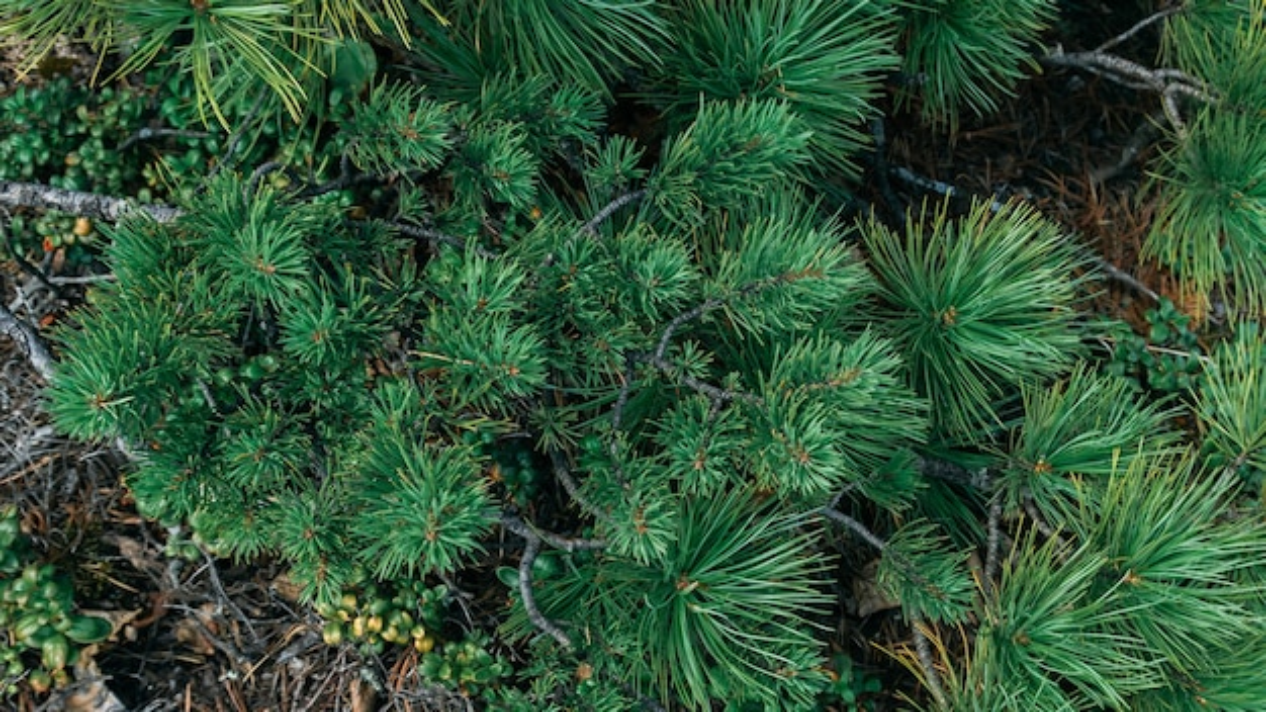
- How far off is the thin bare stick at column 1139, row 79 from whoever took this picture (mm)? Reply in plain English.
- The thin bare stick at column 1139, row 79 lies at roughly 1352 millimeters from the camera.
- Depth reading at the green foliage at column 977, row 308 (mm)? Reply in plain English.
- From the viewpoint of this photo, the green foliage at column 977, row 308 is 1148 millimeters away.
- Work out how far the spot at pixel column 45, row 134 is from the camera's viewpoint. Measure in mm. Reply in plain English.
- From the lens, the spot at pixel column 45, row 134 is about 1219 millimeters away.
